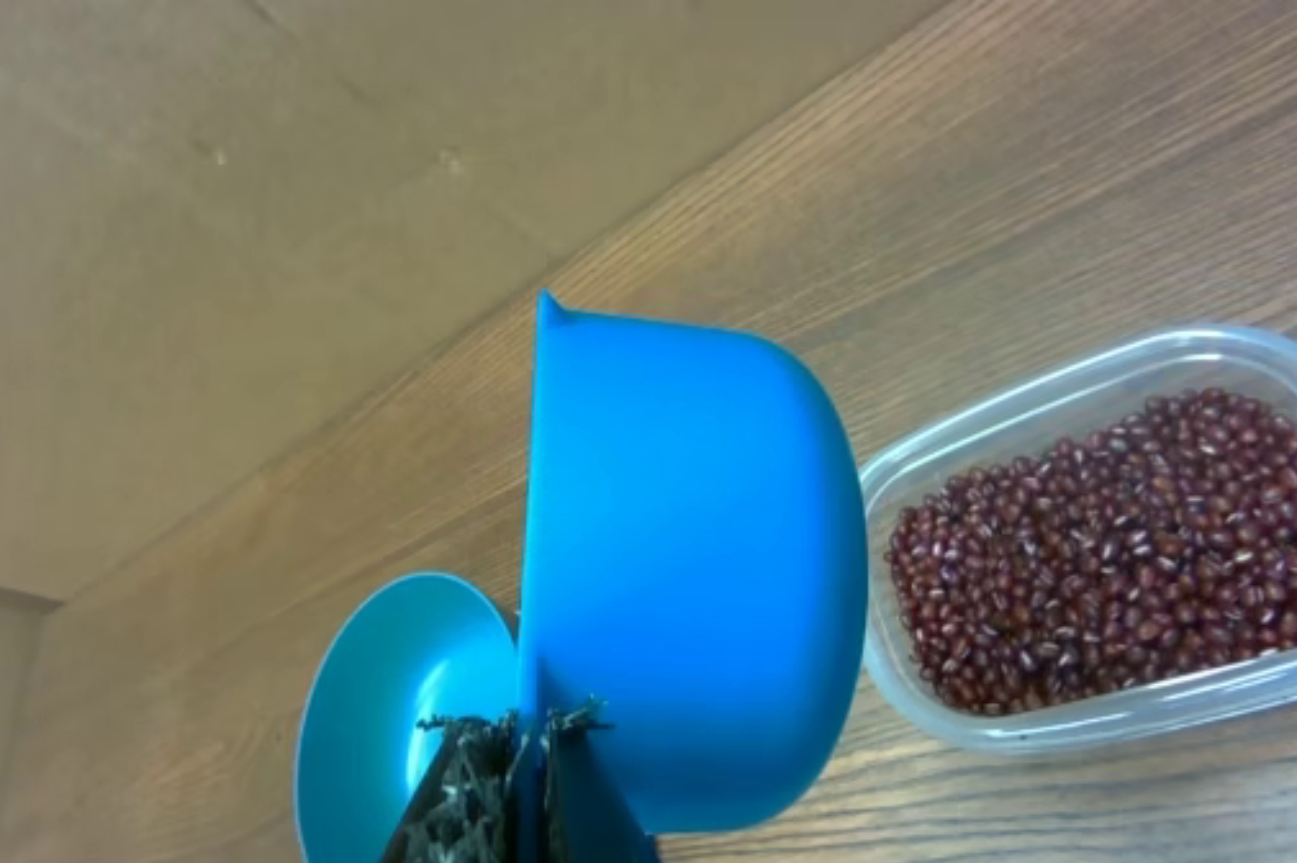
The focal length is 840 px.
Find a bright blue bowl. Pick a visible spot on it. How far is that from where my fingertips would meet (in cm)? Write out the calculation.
Where the fingertips would meet: pixel (538, 764), depth ≈ 9.5 cm
Bright blue bowl: pixel (419, 658), depth ≈ 47.2 cm
Forward = object depth - fingertip depth = 47.2 - 9.5 = 37.7 cm
Right of the fingertips ≈ -6.8 cm
Down from the fingertips ≈ 7.9 cm
Distance = √(forward² + right² + down²) = √(37.7² + (-6.8)² + 7.9²) = 39.1 cm
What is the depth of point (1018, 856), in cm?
30.8
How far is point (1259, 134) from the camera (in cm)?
33.8
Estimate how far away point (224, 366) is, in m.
0.671
